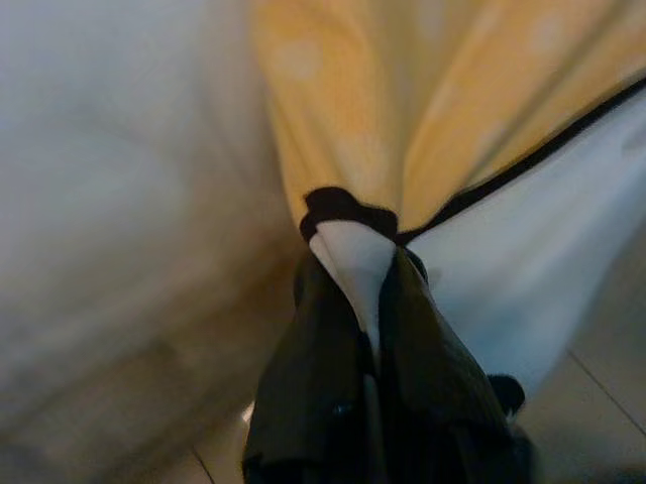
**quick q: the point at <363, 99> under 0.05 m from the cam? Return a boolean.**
False

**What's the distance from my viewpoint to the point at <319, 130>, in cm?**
7.6 cm

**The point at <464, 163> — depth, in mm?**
103 mm

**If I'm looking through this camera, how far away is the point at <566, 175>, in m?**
0.121 m

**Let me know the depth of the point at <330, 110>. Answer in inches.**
3.0 in

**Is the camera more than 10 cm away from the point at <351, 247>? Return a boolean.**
False

